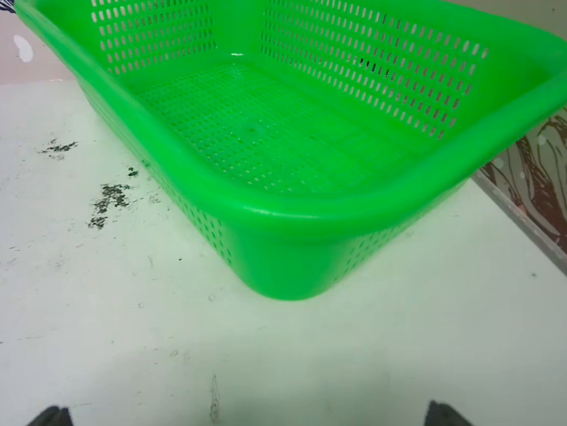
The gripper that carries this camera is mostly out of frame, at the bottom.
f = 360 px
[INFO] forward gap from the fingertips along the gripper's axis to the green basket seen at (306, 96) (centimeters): 32
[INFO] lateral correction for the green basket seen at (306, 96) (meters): 0.06 right
